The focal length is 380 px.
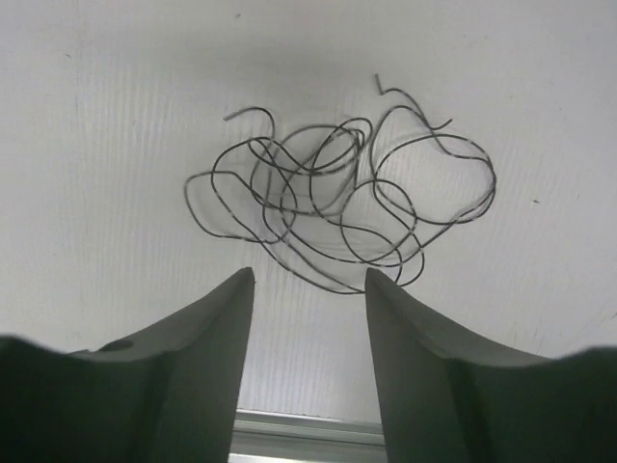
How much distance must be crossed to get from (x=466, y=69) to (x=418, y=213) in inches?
3.54

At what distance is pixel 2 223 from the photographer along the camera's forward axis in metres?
0.240

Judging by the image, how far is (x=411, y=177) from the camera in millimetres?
238

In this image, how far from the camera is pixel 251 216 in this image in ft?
0.795

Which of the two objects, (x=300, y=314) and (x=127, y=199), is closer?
(x=127, y=199)

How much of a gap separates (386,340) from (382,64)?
17.5 cm

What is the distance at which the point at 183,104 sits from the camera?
22.3cm

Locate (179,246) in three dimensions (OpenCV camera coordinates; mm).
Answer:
(-85, 7, 246)

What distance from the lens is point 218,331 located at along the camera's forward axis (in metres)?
0.093

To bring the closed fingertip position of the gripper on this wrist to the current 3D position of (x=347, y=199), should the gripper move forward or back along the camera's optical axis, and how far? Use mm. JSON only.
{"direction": "forward", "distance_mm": 91}

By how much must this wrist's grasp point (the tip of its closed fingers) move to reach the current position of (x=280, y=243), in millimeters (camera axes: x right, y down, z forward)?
(-18, -13, 98)

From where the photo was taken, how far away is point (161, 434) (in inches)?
2.54

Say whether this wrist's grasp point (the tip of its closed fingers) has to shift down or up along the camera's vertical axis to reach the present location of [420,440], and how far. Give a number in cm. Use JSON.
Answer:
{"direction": "down", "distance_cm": 2.3}

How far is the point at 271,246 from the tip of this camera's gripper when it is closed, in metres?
0.102

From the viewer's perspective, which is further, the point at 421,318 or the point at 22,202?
the point at 22,202

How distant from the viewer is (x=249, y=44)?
8.49 inches

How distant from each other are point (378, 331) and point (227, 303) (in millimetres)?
47

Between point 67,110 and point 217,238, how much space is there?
0.116 metres

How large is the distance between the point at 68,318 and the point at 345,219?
7.98 inches

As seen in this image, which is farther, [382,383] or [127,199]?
[127,199]

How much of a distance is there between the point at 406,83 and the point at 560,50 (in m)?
0.093

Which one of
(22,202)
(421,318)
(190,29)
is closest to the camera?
(421,318)

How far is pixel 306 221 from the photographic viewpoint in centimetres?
24.4

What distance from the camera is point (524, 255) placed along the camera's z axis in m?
0.254

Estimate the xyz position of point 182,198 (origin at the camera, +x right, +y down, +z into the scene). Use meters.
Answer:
(-0.081, -0.024, 0.238)

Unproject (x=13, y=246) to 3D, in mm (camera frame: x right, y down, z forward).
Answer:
(-194, 7, 244)

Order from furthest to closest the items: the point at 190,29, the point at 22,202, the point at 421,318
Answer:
the point at 22,202 → the point at 190,29 → the point at 421,318
